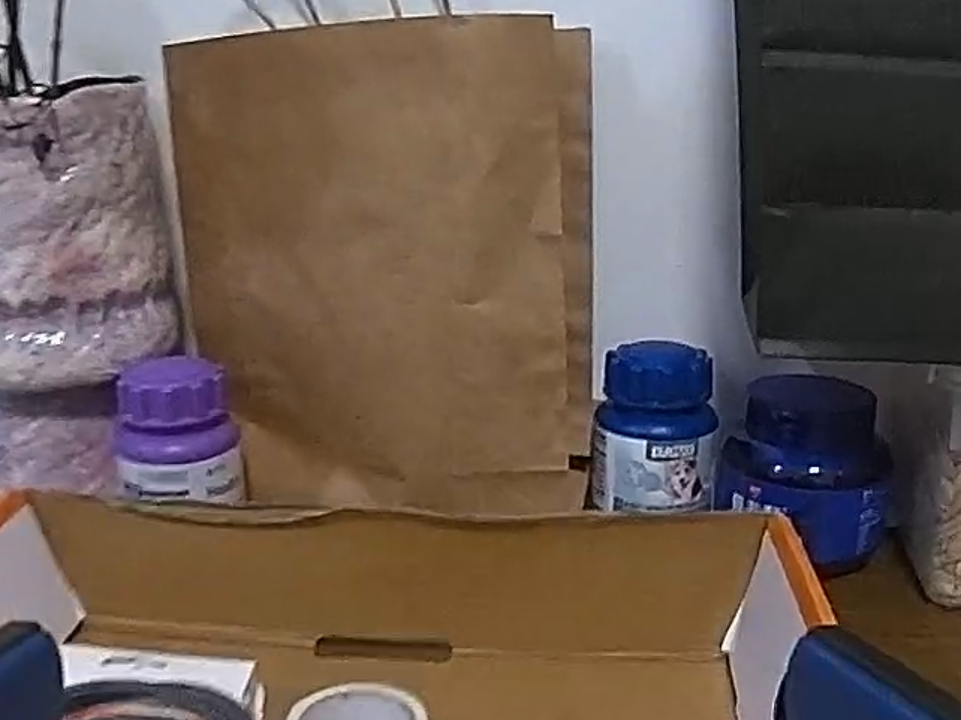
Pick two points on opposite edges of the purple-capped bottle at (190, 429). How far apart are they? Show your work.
Physical size ≈ 6.1 cm
Endpoints: (114, 429), (238, 429)
Apparent size = 238 - 114 = 124 px
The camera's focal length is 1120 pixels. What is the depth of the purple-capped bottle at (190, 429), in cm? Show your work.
Depth = focal length · physical size / apparent size = 1120 · 6.1 / 124 = 55.1 cm
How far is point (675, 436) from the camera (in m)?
0.527
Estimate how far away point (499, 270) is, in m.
0.512
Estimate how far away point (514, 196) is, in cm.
50.7
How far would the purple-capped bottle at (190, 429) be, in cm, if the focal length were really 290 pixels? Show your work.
Depth = focal length · physical size / apparent size = 290 · 6.1 / 124 = 14.3 cm
